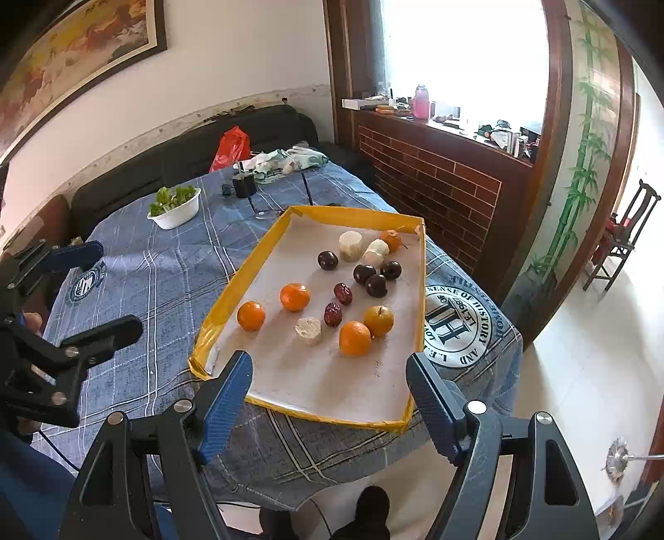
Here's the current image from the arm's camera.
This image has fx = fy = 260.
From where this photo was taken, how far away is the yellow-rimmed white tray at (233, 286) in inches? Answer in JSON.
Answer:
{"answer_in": 12.4}
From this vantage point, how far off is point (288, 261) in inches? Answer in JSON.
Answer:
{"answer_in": 15.3}
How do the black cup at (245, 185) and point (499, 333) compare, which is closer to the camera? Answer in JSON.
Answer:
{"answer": "point (499, 333)"}
